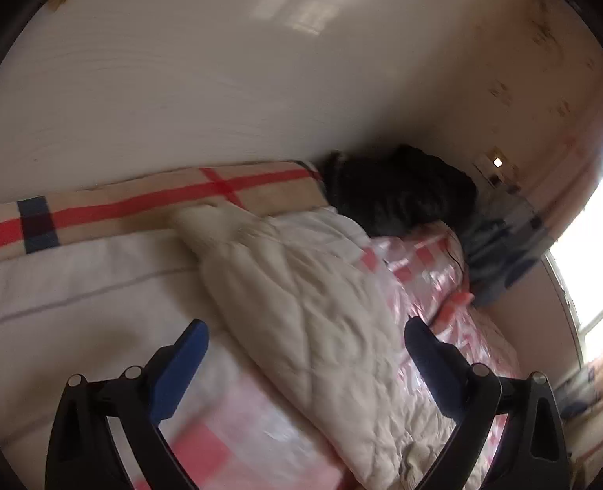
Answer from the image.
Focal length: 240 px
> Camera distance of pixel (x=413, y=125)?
73.6 centimeters.
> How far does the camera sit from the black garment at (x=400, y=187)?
Close to 53.4 centimeters.
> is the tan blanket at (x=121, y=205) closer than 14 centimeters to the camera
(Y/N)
N
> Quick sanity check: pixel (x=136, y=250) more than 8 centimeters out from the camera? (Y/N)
Y
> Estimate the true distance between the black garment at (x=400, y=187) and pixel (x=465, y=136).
Roughly 63.8 centimeters in a straight line.
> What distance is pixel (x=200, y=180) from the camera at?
Its depth is about 27.4 centimeters.
